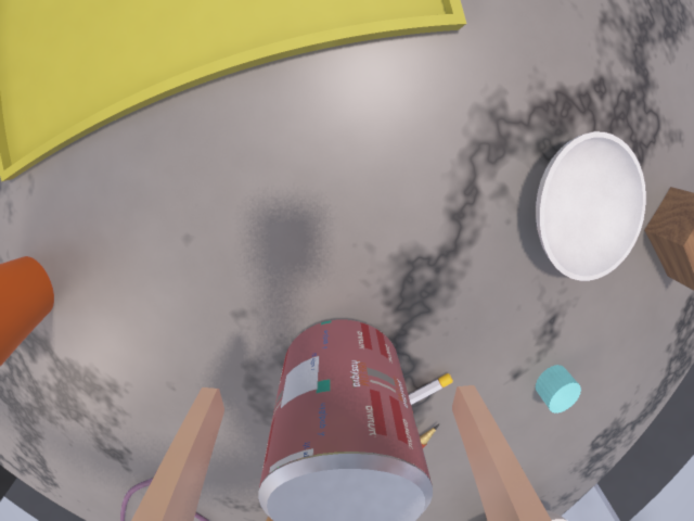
When the can @ x=344, y=432 and the bowl @ x=590, y=205 are compared by distance to the camera, the closer is the can.
The photo places the spot at pixel x=323, y=163 at a depth of 18.1 centimeters.
In terms of distance to the camera, between the block @ x=675, y=236 and the spot at pixel x=310, y=398 the larger belongs to the block @ x=675, y=236.
